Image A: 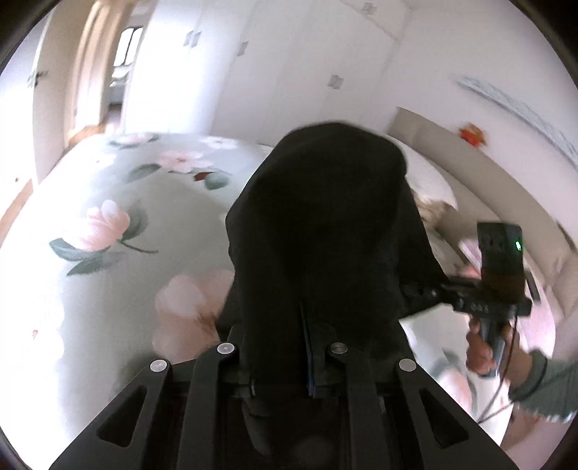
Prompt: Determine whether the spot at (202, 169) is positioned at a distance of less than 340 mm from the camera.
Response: No

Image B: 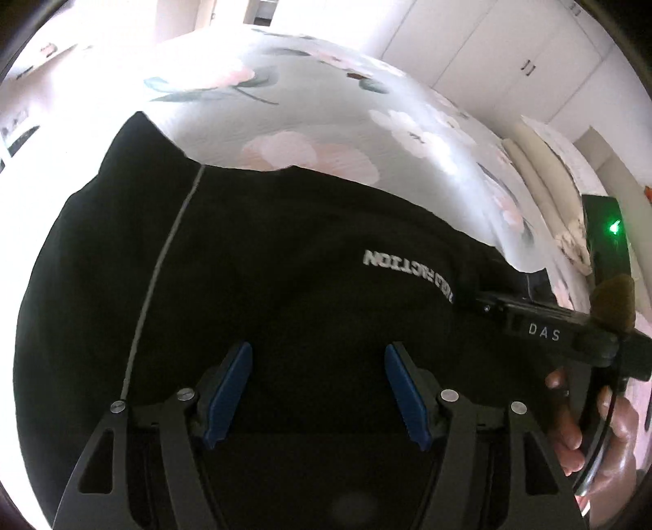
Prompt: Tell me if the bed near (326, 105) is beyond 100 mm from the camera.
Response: Yes

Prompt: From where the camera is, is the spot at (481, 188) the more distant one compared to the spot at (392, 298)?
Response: Yes

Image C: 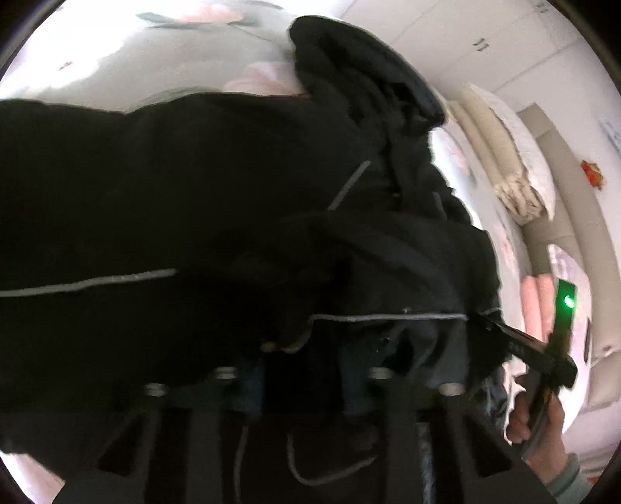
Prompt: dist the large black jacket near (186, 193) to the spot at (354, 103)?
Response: 209 mm

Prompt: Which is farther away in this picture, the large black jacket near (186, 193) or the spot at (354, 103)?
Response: The spot at (354, 103)

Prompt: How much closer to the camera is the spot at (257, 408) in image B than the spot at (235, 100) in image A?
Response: 1308 mm

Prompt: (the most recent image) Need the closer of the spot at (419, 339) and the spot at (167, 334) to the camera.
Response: The spot at (167, 334)

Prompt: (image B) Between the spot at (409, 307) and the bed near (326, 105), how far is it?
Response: 350 mm

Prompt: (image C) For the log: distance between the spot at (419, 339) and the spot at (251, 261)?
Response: 115 mm

